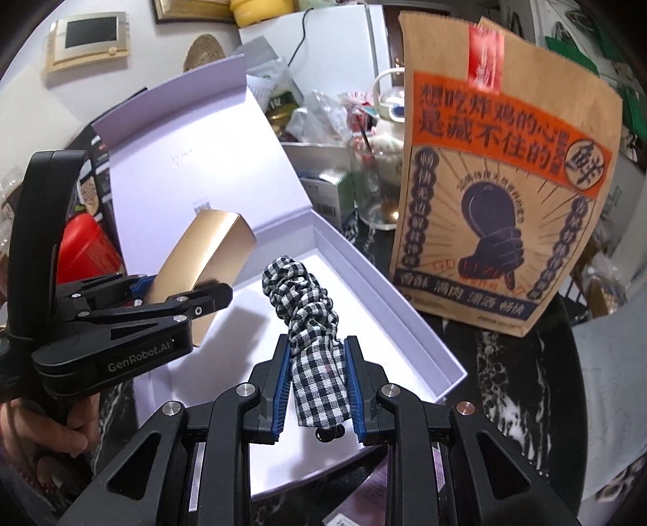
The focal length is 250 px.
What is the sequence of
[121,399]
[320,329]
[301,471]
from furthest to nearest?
[121,399] > [301,471] > [320,329]

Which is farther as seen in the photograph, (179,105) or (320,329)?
(179,105)

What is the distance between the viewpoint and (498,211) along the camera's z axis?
12.6cm

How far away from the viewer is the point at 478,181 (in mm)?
122

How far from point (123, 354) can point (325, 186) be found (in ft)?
0.87

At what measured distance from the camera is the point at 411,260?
18.8 centimetres

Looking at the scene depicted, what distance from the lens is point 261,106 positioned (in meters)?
0.36

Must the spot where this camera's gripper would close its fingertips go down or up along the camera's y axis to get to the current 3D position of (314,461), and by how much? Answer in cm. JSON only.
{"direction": "down", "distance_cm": 10.1}

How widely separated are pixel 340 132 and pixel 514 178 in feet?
0.92

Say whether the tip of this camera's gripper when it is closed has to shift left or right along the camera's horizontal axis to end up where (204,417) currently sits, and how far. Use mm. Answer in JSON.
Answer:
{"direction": "left", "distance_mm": 37}

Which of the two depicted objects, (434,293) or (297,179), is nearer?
(434,293)

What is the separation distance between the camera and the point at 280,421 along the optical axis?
0.226 ft

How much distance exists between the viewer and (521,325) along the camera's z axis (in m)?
0.17

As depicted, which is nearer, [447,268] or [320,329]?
[320,329]

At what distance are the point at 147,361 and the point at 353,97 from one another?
2.625 feet

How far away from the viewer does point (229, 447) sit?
0.162ft

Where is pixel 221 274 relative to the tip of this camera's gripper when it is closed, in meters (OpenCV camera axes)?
(-0.071, -0.038, 0.041)

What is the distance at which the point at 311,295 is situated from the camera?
121 millimetres

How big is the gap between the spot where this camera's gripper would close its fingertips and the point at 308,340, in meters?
0.03

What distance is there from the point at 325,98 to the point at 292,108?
0.491 ft

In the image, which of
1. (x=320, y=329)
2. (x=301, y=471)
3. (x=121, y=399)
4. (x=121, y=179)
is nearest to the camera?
(x=320, y=329)

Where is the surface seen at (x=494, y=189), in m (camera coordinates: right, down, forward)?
(0.109, -0.054, 0.119)

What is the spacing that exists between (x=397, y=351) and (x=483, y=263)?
0.334 ft

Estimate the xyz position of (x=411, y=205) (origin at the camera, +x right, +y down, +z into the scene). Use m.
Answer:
(0.063, -0.048, 0.156)

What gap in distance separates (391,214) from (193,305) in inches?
10.21

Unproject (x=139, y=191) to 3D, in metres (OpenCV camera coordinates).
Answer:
(-0.213, -0.101, 0.228)

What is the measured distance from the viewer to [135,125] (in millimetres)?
223
